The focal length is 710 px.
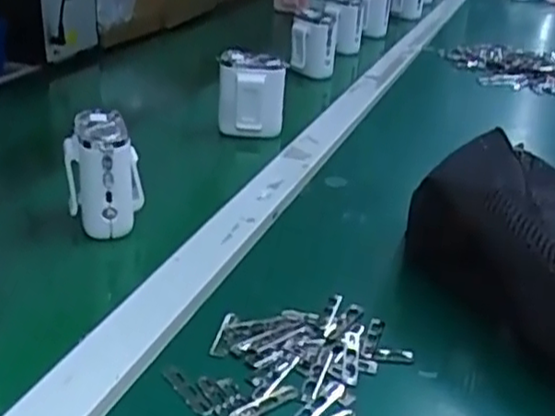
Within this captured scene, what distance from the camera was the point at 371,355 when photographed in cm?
42.9

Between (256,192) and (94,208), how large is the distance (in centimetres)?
14.7

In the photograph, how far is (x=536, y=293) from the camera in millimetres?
405

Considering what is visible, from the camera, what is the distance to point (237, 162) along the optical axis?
0.777 m

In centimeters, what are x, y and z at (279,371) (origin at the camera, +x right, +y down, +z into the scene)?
(0.1, 9.5, 41.0)

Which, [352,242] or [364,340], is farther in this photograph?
[352,242]

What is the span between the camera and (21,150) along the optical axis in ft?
3.043

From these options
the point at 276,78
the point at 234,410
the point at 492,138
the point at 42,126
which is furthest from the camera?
the point at 42,126

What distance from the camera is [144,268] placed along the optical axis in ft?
1.931

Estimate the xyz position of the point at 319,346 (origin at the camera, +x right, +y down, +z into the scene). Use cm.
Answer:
(2.6, 8.4, 43.0)

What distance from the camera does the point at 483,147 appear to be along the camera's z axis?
1.717 feet

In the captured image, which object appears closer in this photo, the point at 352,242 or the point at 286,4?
the point at 352,242

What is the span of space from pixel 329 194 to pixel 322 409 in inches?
10.69

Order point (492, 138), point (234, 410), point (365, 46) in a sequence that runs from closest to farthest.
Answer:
point (234, 410)
point (492, 138)
point (365, 46)

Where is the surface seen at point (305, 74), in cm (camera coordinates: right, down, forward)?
(3.9, -18.8, 99.3)

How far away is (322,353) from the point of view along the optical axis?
0.424 m

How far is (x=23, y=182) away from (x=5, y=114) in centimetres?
9.3

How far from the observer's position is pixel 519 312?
1.347 feet

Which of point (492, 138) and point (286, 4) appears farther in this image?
point (286, 4)

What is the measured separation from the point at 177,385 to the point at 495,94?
0.776 meters

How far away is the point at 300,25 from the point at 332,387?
68.3 cm

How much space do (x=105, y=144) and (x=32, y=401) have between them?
20.8 centimetres

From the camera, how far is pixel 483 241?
1.407 feet
